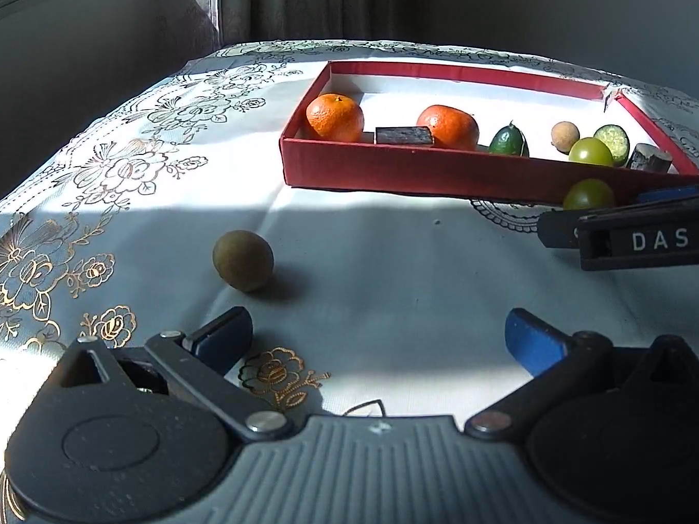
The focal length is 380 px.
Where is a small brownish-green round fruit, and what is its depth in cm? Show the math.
Location: (243, 261)
Edge pixels: (220, 236), (267, 283)
Span in the image = sqrt((267 - 220)**2 + (283 - 236)**2) = 66 px
Real span ~ 3.0 cm
Distance from the camera = focal length * real span / span in the image = 380 * 3.0 / 66 = 17.3 cm
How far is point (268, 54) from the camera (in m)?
0.512
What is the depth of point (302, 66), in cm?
46.9
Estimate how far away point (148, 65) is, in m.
0.654
